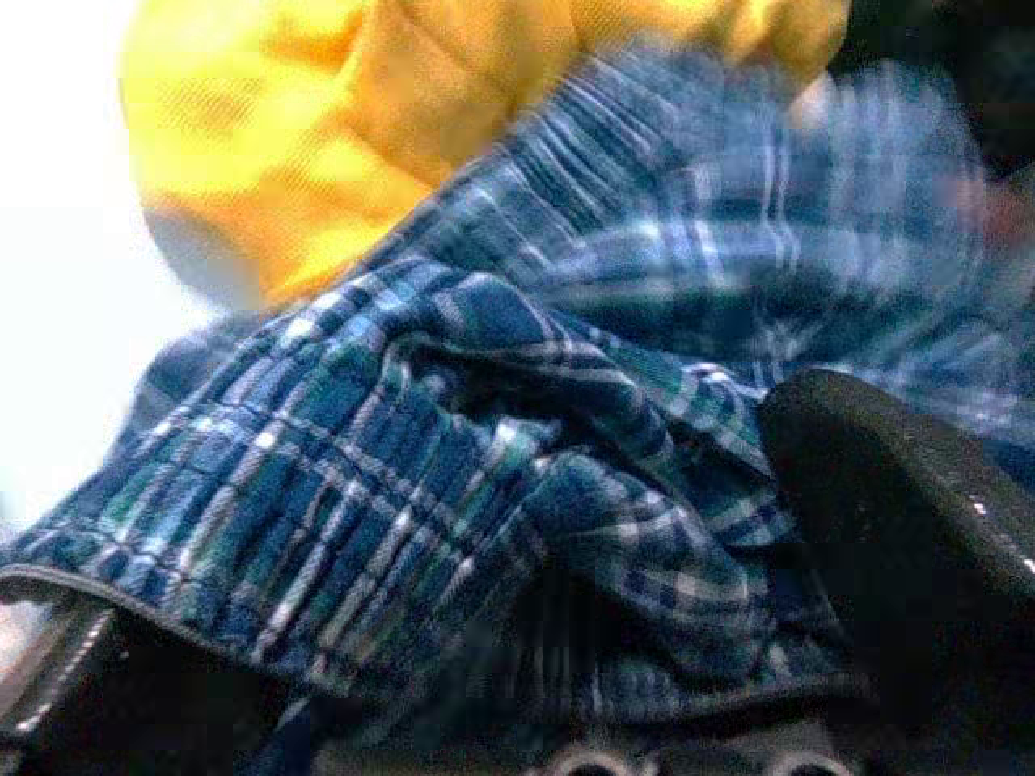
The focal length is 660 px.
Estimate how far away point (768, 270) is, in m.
0.11
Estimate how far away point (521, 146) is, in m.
0.12
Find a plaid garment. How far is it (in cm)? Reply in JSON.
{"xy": [469, 480], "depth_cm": 7.3}
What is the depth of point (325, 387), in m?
0.07
